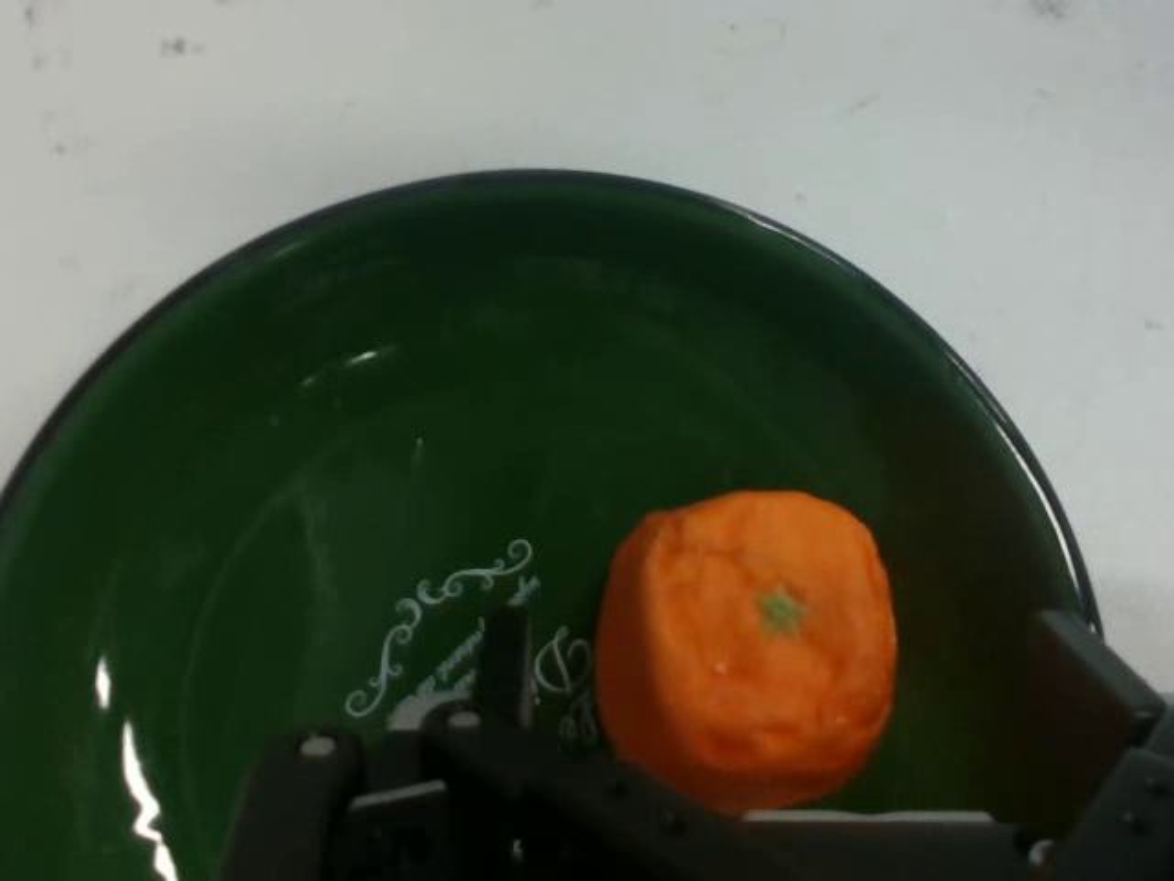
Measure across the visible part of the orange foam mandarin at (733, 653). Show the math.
True span ≈ 5.8 cm
Endpoints: (597, 671), (896, 633)
Span in pixels = √((896 − 597)² + (671 − 633)²) = 301 px
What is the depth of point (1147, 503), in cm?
25.2
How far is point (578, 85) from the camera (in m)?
0.292
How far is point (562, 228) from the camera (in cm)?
24.7
